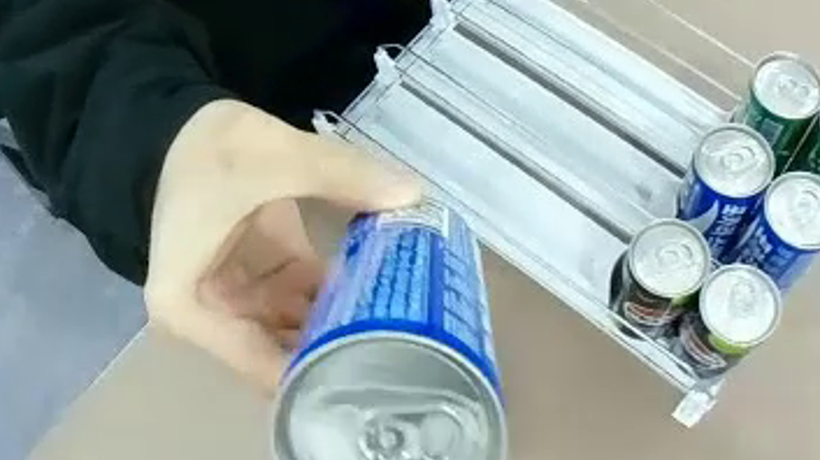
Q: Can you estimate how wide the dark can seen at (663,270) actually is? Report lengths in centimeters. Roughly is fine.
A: About 5 centimeters, judging by the image.
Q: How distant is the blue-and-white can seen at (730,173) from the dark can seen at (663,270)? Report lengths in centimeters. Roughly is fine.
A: Roughly 8 centimeters in a straight line.
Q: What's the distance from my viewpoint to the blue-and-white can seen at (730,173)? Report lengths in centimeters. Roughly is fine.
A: I'd estimate 50 centimeters.
